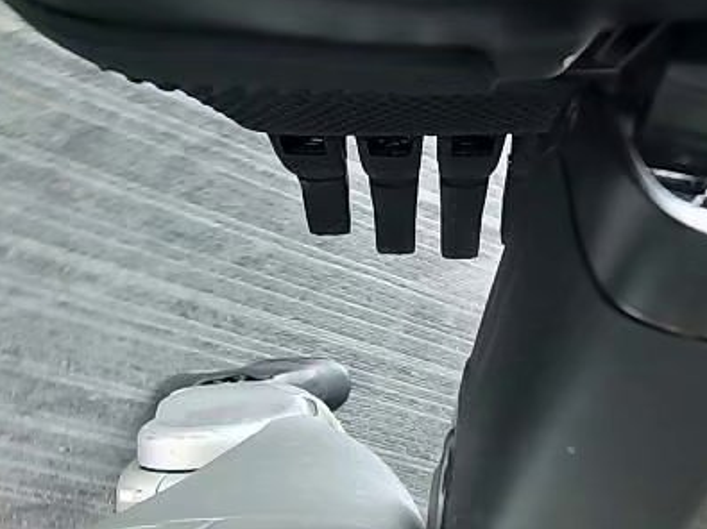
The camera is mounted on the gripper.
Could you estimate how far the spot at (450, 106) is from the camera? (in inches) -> 3.0
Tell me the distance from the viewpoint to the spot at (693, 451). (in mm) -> 61
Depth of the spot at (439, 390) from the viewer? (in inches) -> 23.7
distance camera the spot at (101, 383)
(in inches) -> 21.7
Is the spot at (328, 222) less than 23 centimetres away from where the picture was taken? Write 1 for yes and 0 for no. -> 1
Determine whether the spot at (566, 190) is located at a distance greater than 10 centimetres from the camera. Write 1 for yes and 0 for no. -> 0
